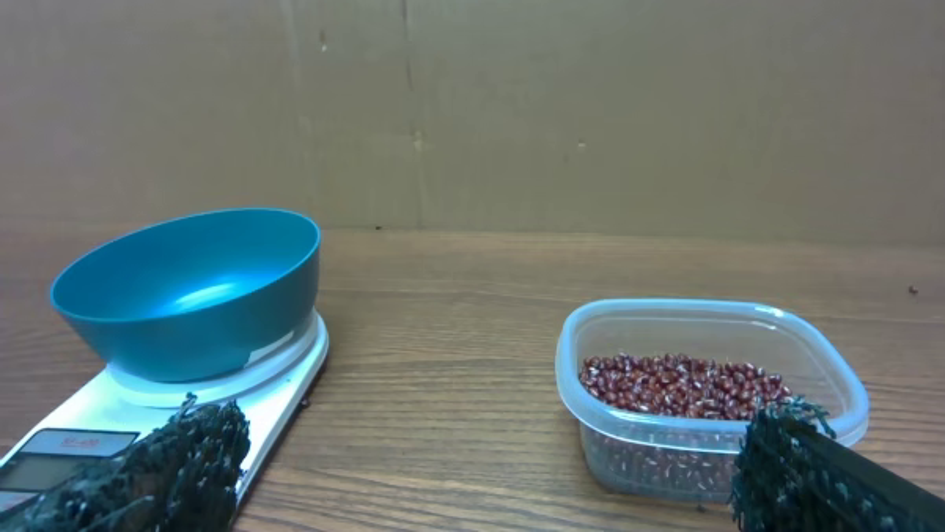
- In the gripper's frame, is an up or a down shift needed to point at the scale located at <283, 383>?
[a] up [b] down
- [b]
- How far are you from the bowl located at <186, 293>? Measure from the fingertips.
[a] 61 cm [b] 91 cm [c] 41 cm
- [c]
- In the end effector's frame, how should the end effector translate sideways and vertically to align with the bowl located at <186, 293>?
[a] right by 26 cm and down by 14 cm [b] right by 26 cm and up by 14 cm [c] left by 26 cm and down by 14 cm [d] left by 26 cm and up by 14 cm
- [c]
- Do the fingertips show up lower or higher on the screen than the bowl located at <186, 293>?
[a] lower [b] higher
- [a]
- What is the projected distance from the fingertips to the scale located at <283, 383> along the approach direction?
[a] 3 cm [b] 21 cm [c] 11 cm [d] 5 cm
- [b]
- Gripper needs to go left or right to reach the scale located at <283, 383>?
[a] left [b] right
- [a]
